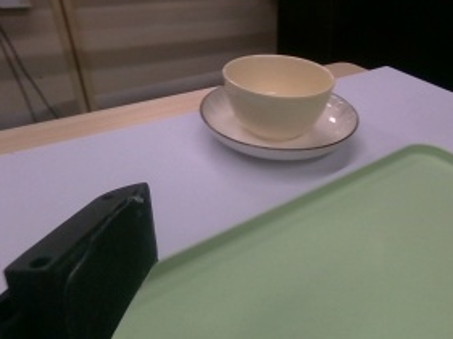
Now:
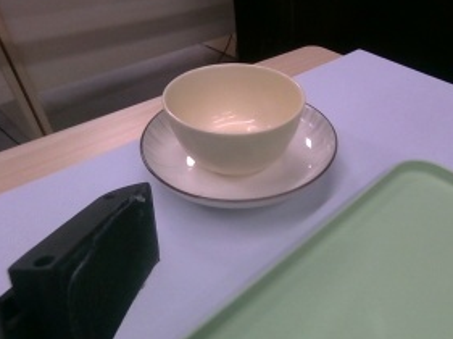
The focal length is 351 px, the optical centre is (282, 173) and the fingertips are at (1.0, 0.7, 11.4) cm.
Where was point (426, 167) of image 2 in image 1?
[433, 150]
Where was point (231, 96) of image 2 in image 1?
[276, 77]
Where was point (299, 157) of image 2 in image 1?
[324, 131]
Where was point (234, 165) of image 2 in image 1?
[272, 128]
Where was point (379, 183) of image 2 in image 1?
[390, 155]
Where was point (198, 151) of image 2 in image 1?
[246, 112]
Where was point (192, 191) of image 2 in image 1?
[239, 139]
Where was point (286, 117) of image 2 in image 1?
[318, 91]
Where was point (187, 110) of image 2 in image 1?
[243, 82]
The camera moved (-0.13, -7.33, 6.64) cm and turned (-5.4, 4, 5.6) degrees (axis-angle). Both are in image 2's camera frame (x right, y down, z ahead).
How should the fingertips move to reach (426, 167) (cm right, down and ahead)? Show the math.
Same point in image 1: (433, 150)
Lens distortion: small
Corrected for the turn = (433, 150) rotated by (5.4, -4, -5.6) degrees = (402, 104)
Parallax in y = 104 - 167 = -63 px
Pixels from centre = 104 - 173 = -69 px
Depth = (focal length * move down - pixels from centre * move ahead) / parallax = (351 * (-7.33) - (-69) * 6.64) / (-63) = (-2572.83 - (-458.16)) / (-63) = -2114.67 / (-63) = 33.6 cm
Right of the camera = (x - centre x) * depth / focal length = (426 - 282) * 33.6 / 351 = 13.8 cm
Down from the camera = (y - centre y) * depth / focal length = (167 - 173) * 33.6 / 351 = -0.6 cm
Offset = (right, down, depth) - fingertips = (13.8, -0.6, 33.6) - (1.0, 0.7, 11.4) = (12.8, -1.3, 22.2) cm
Between the fingers? no
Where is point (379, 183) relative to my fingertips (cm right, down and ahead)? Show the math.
Same point in image 1: (390, 155)
Lens distortion: small
Corrected for the turn = (390, 155) rotated by (5.4, -4, -5.6) degrees = (361, 113)
Parallax in y = 113 - 183 = -70 px
Pixels from centre = 113 - 173 = -60 px
Depth = (focal length * move down - pixels from centre * move ahead) / parallax = (351 * (-7.33) - (-60) * 6.64) / (-70) = (-2572.83 - (-398.4)) / (-70) = -2174.43 / (-70) = 31.1 cm
Right of the camera = (x - centre x) * depth / focal length = (379 - 282) * 31.1 / 351 = 8.6 cm
Down from the camera = (y - centre y) * depth / focal length = (183 - 173) * 31.1 / 351 = 0.9 cm
Offset = (right, down, depth) - fingertips = (8.6, 0.9, 31.1) - (1.0, 0.7, 11.4) = (7.6, 0.2, 19.7) cm
Between the fingers? no
